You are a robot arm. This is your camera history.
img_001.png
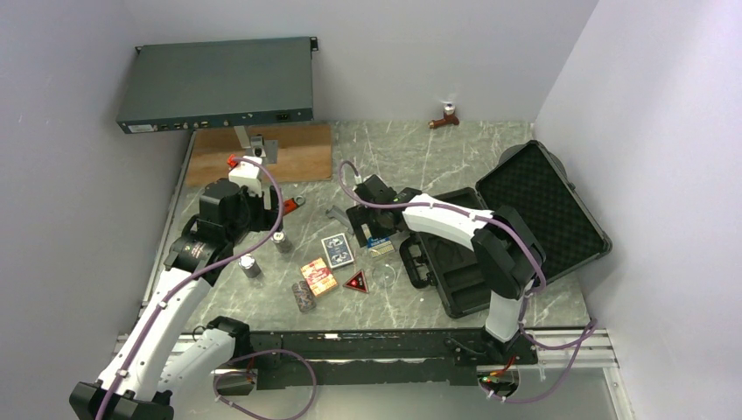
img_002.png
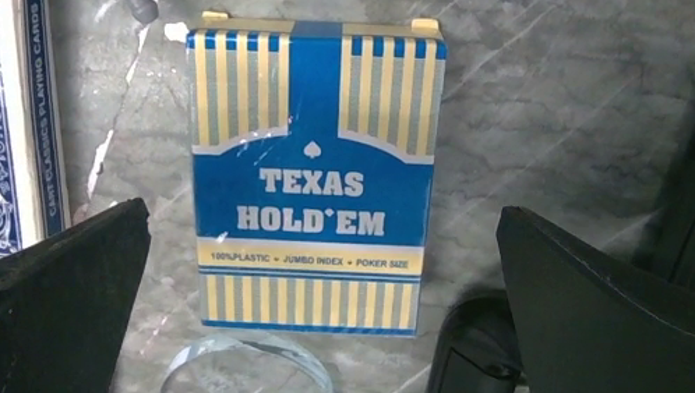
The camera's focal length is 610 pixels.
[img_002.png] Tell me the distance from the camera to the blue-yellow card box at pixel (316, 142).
6.2 in
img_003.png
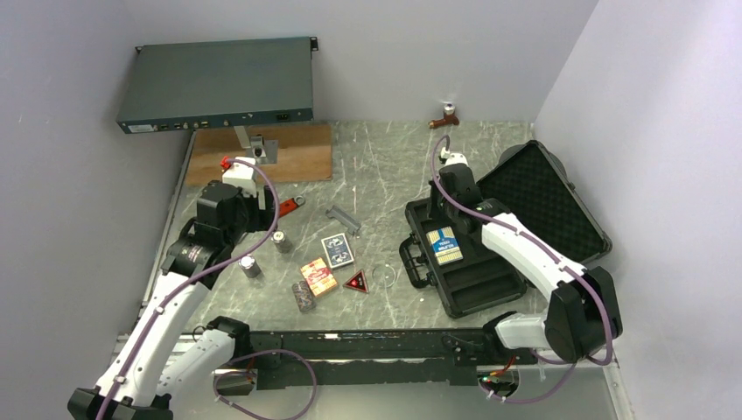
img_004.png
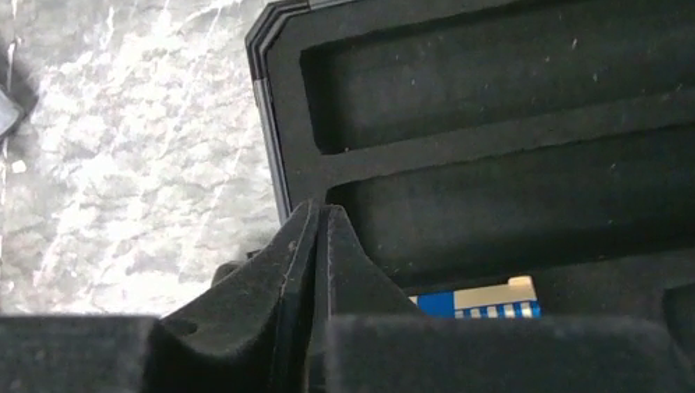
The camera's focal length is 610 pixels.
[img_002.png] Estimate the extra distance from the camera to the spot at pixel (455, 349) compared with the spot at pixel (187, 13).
1.3 in
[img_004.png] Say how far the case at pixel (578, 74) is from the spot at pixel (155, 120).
7.4 in
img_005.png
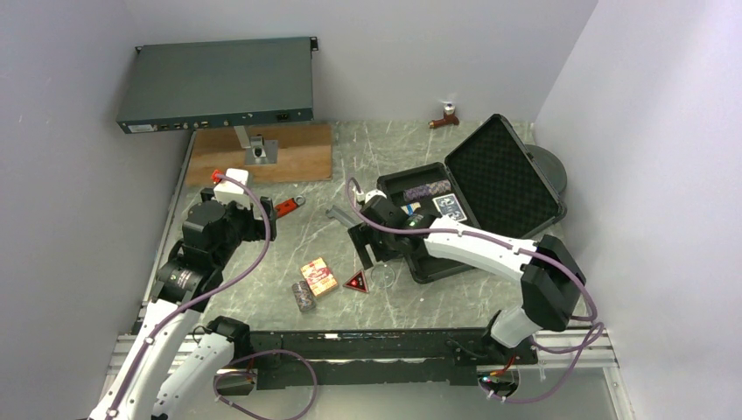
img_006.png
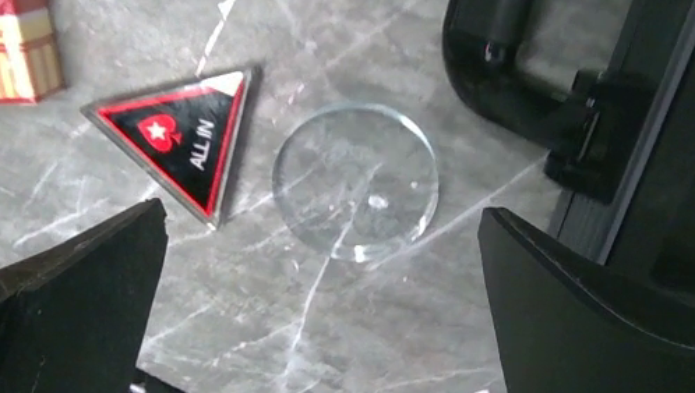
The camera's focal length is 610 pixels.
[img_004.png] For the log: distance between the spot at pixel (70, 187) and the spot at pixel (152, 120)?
2.2 in
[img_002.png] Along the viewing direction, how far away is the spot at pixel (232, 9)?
6.4 in
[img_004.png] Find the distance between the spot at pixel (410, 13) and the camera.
8.2 in
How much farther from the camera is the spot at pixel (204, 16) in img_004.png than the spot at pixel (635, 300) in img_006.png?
7.3 in
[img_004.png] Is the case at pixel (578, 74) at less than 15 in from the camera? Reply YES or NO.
YES
